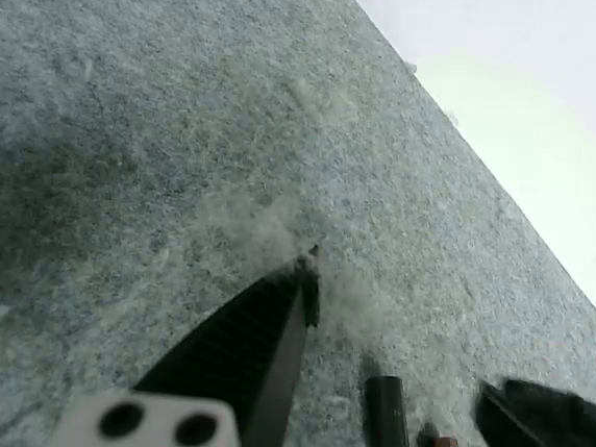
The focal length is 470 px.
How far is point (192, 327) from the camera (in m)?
0.186
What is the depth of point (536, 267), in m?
0.437
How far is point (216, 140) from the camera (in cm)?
23.7
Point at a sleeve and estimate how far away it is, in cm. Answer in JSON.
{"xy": [386, 413], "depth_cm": 22.3}
